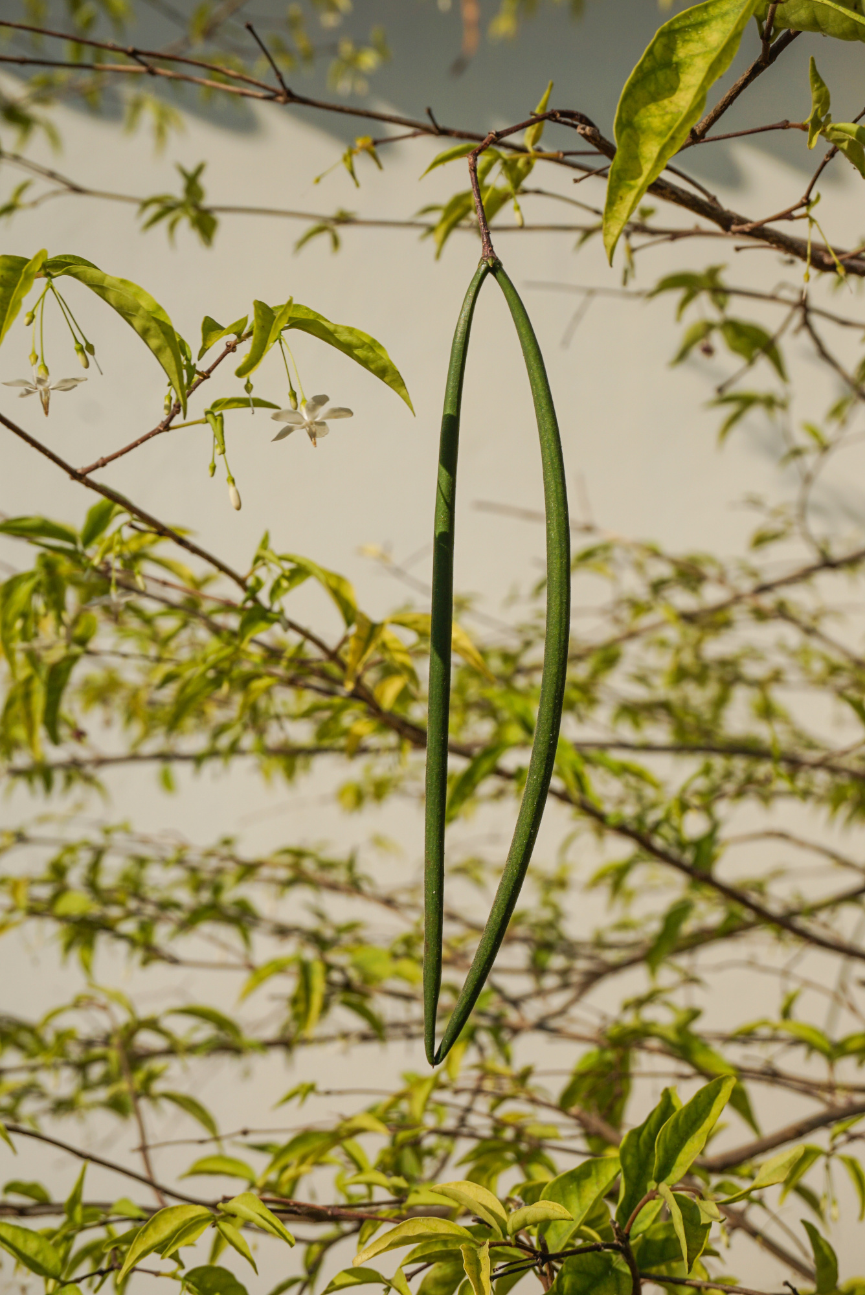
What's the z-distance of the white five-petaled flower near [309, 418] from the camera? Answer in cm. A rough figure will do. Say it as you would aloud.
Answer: thirty-four centimetres
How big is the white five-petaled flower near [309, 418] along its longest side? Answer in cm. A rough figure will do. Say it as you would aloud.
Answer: two centimetres
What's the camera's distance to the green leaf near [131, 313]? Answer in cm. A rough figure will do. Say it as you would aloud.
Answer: thirty centimetres
